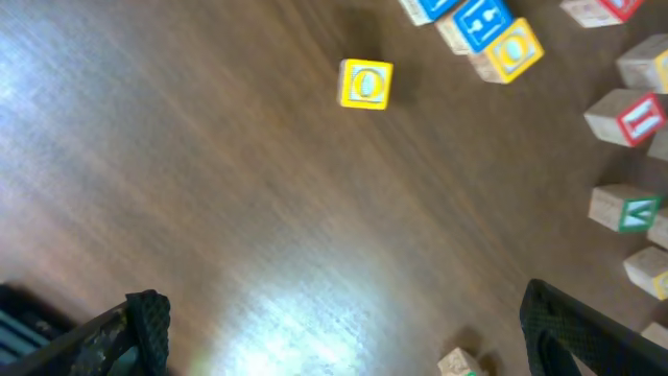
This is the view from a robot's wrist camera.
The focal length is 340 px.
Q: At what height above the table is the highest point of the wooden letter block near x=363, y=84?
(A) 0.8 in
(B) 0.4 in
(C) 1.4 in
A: (C)
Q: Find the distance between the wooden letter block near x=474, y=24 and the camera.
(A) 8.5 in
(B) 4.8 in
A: (A)
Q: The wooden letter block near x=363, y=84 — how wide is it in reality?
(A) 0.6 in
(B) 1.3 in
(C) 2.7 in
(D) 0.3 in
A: (B)
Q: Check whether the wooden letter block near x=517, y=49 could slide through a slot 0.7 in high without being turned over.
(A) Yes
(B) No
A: (B)
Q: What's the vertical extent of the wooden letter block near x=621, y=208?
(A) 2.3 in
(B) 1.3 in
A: (B)
